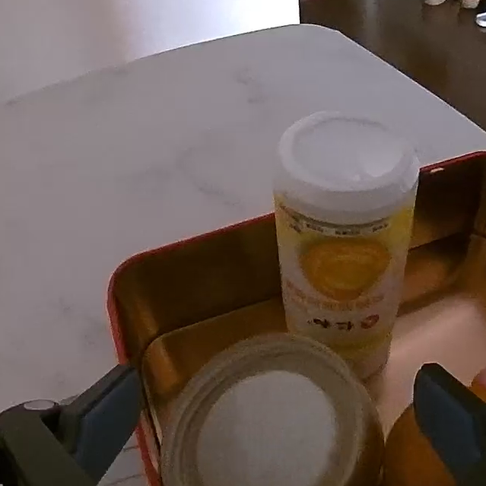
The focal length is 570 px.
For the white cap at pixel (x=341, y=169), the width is 4.2cm.
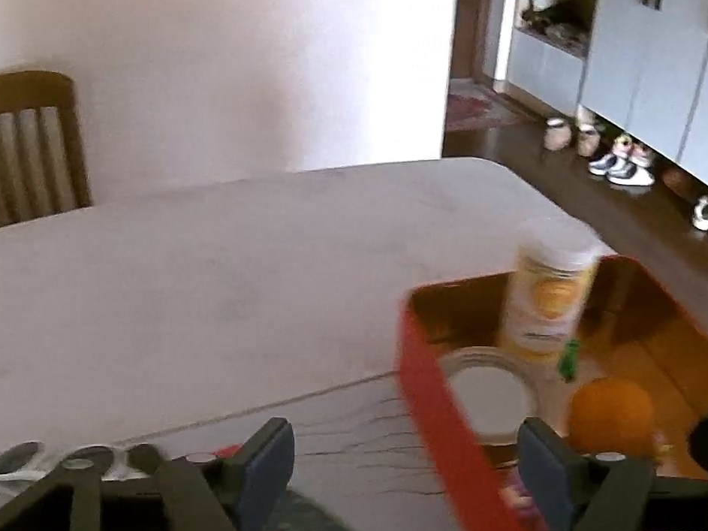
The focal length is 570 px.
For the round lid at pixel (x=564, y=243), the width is 4.5cm.
